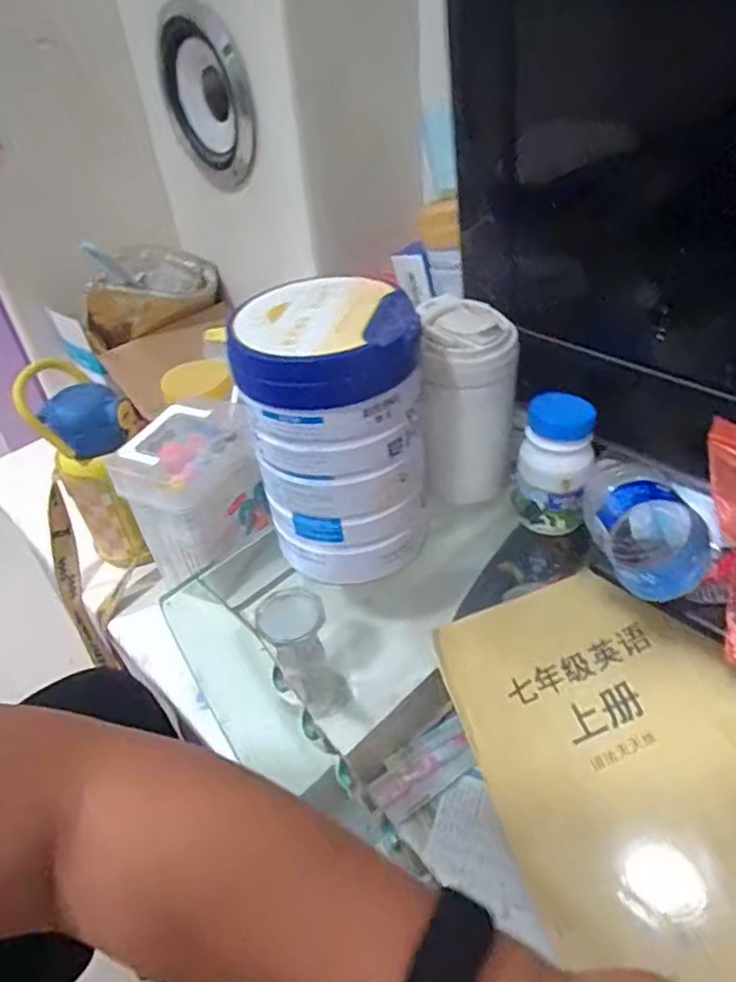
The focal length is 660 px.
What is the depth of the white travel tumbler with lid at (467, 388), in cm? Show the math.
Edges: (467, 299), (477, 504)
True size ≈ 16.1 cm
Size in pixels = √((477 - 467)² + (504 - 299)²) = 205 px
Depth = focal length · true size / size in pixels = 660 · 16.1 / 205 = 51.8 cm
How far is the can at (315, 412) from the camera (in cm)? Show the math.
Edges: (321, 276), (330, 585)
True size ≈ 22.4 cm
Size in pixels = √((330 - 321)² + (585 - 276)²) = 309 px
Depth = focal length · true size / size in pixels = 660 · 22.4 / 309 = 47.8 cm
